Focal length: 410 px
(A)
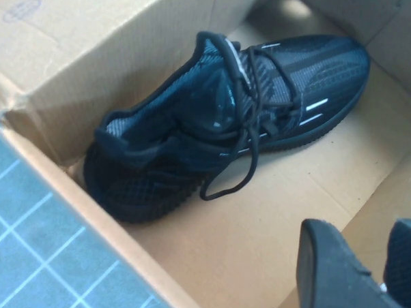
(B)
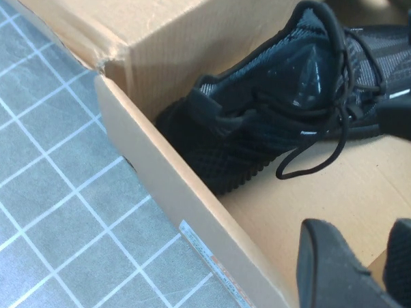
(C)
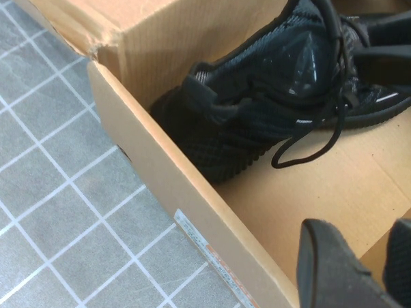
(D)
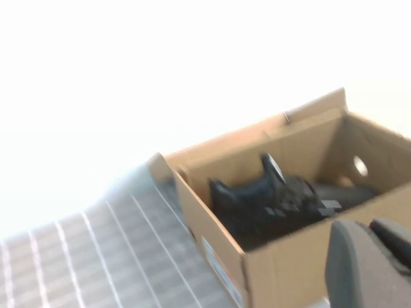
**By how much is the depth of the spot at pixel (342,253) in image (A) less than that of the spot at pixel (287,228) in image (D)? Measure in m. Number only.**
0.526

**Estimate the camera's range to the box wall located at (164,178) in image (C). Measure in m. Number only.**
0.249

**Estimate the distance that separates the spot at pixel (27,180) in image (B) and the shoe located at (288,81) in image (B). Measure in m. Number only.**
0.212

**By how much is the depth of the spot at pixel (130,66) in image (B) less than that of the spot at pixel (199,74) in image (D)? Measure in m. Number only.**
0.525

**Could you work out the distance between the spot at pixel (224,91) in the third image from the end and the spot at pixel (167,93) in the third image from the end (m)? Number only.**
0.047

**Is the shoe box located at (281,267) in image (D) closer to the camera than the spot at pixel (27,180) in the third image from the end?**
no

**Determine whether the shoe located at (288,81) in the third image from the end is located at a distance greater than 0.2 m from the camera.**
yes

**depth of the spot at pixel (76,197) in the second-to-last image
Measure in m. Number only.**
0.320

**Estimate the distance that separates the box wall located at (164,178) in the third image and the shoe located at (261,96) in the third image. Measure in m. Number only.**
0.092

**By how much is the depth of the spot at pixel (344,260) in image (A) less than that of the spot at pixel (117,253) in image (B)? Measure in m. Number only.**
0.231

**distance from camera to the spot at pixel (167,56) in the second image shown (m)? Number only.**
0.269

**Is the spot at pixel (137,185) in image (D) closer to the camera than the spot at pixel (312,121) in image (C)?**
no

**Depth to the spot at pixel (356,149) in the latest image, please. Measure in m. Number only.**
0.705

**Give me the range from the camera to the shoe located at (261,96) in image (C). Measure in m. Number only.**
0.288

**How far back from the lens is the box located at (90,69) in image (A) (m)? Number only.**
0.266

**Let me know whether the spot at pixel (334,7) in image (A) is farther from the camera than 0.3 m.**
yes

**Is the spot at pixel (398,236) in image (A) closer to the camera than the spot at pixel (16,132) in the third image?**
yes

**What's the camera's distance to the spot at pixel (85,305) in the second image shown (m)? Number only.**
0.301

